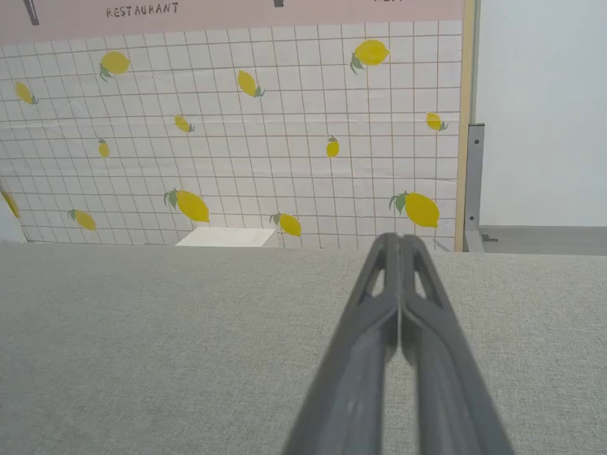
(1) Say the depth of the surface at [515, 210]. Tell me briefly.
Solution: Looking through the camera, the surface at [515, 210] is about 1005 millimetres away.
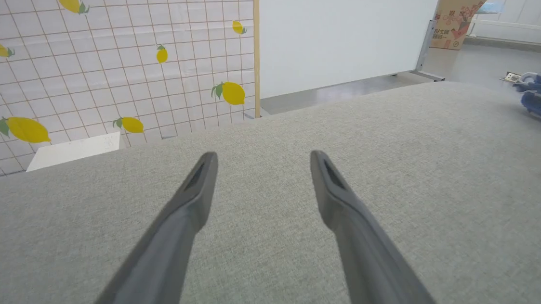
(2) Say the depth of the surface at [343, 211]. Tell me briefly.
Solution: Looking through the camera, the surface at [343, 211] is about 81 millimetres away.
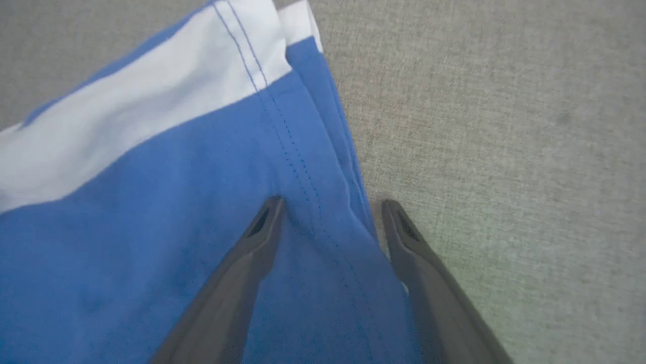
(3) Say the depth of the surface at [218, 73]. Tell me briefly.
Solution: Looking through the camera, the surface at [218, 73] is about 101 millimetres away.
